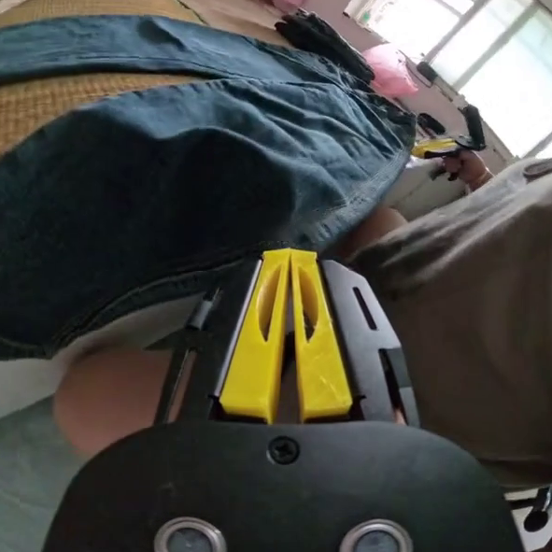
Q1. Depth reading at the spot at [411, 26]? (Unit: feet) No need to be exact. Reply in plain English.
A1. Approximately 5 feet.

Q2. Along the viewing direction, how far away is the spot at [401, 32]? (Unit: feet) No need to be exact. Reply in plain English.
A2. Close to 5 feet.

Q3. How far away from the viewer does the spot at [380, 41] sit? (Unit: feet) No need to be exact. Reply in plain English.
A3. Its depth is about 5 feet.

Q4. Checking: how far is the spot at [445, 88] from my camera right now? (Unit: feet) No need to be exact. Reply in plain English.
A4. It's roughly 5 feet from the lens.

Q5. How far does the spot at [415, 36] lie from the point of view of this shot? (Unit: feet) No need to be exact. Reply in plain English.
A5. The depth is 5 feet.

